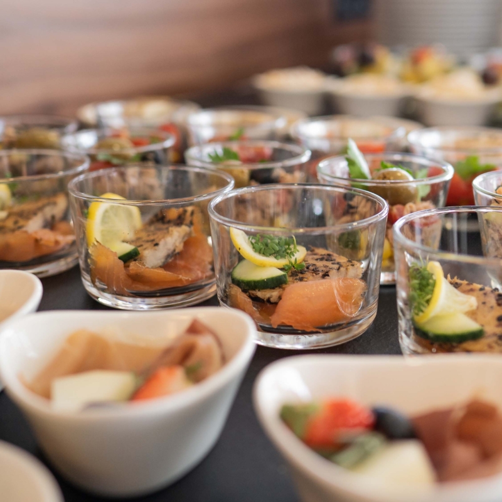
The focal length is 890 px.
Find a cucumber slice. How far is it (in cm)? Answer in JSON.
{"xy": [449, 329], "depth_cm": 39.6}
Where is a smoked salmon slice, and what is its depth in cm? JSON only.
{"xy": [319, 302], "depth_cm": 42.2}
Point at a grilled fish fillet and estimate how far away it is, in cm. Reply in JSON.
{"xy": [314, 272], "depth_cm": 43.7}
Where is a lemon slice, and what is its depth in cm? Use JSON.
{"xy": [258, 258], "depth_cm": 43.1}
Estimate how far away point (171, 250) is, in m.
0.469
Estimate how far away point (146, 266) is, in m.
0.463
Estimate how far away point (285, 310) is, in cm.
42.2
